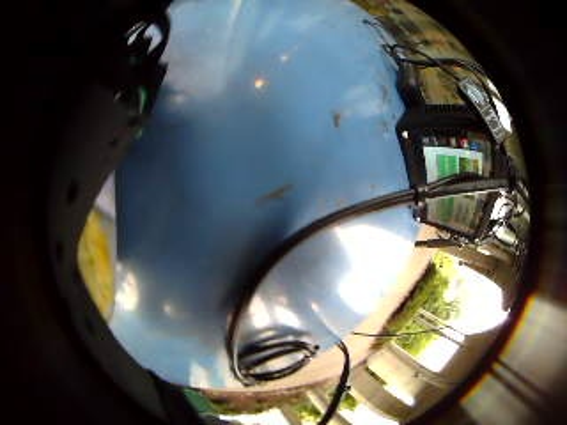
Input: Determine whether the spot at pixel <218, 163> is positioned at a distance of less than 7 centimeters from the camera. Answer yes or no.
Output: yes
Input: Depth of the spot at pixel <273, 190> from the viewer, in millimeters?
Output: around 65 millimeters
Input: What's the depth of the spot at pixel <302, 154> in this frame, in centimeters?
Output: around 6.7 centimeters
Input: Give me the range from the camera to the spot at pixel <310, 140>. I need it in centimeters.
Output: around 6.8 centimeters
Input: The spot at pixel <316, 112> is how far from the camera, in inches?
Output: around 2.6 inches
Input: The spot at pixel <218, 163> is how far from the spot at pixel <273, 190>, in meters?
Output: around 0.028 meters
